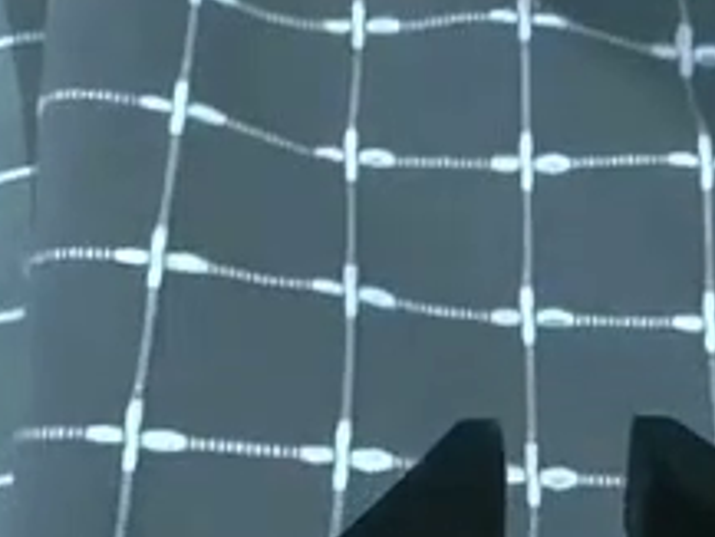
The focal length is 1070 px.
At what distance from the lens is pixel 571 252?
0.684 feet

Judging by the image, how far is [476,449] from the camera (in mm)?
97

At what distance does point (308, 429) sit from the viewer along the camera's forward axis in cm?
20.0

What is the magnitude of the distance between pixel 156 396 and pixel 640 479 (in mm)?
125

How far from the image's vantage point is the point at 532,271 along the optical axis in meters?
0.209

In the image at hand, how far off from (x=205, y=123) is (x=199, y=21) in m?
0.024

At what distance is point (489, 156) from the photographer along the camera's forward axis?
0.219 metres

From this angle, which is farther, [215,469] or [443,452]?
[215,469]

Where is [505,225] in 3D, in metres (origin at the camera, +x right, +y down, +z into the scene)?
(0.030, -0.008, 0.213)

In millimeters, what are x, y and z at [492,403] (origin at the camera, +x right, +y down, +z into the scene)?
(26, 26, 201)

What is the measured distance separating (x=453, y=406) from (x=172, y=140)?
0.253ft

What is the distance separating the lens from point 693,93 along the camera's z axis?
8.48 inches

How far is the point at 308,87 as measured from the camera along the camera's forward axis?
0.742ft

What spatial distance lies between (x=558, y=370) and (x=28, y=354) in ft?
0.334

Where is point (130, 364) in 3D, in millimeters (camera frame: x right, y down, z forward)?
(-42, 18, 202)

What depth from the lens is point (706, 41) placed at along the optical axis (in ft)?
0.720

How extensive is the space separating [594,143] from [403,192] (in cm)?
4.0

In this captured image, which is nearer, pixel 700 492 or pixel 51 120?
pixel 700 492

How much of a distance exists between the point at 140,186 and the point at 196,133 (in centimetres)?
1.6

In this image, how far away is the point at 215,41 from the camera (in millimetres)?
228
